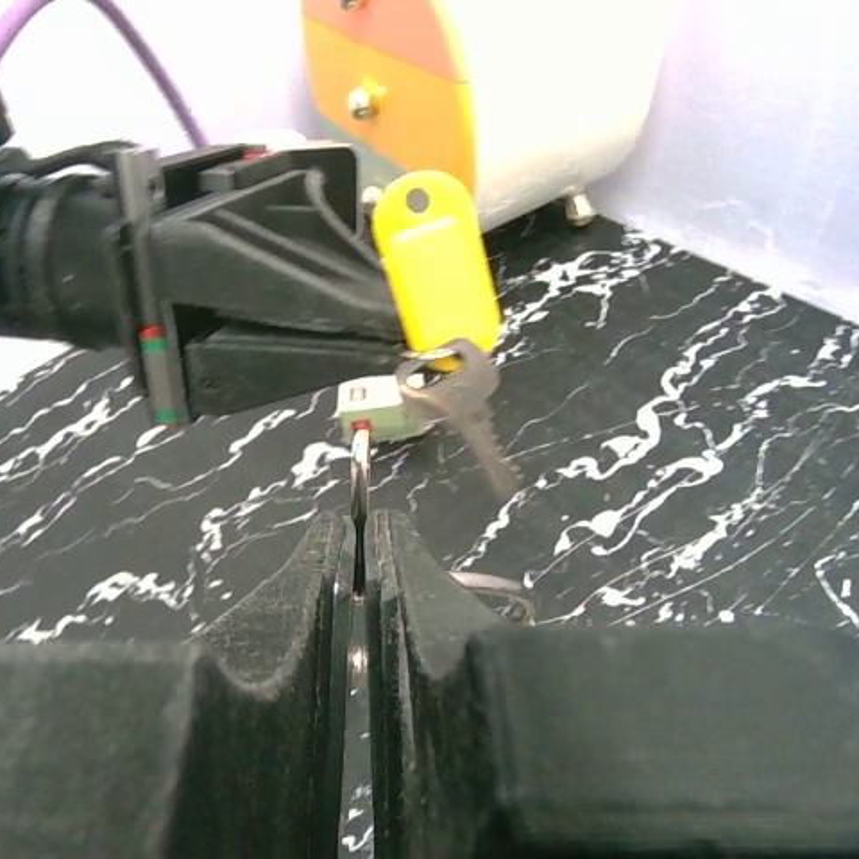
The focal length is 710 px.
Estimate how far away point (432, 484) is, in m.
0.446
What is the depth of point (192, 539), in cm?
44.4
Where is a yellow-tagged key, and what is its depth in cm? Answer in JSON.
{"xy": [426, 231], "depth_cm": 15.7}
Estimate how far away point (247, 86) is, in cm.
60.5
